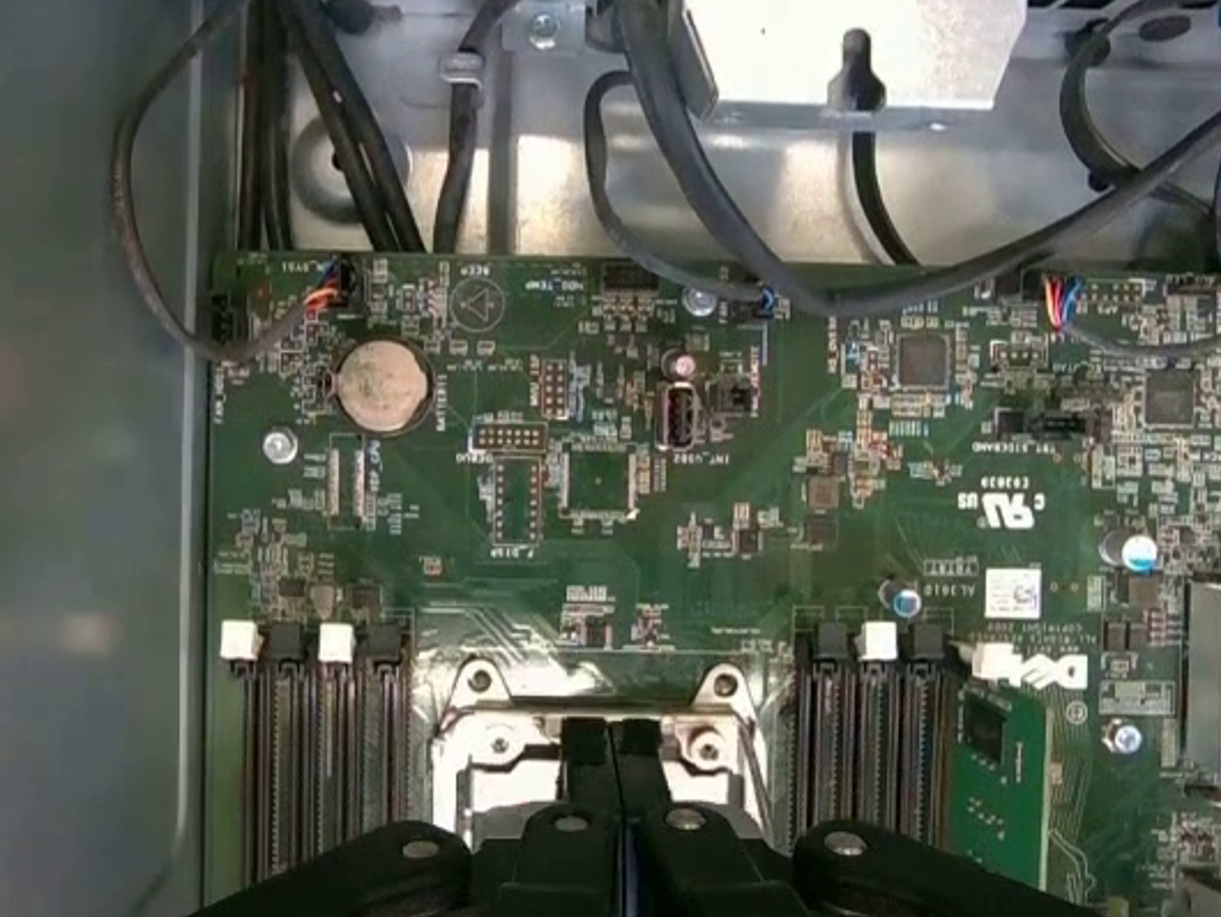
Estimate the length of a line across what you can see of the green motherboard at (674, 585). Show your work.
Physical size: about 22.5 cm
Endpoints: (210, 571), (1189, 602)
Size in pixels = sqrt((1189 - 210)^2 + (602 - 571)^2) = 979 px
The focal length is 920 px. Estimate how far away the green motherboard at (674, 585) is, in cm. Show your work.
Distance from the camera = focal length * physical size / size in pixels = 920 * 22.5 / 979 = 21.1 cm
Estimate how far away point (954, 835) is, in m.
0.199
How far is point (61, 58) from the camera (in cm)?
14.6
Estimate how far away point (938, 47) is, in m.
0.126
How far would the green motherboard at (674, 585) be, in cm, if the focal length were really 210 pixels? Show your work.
Distance from the camera = focal length * physical size / size in pixels = 210 * 22.5 / 979 = 4.8 cm
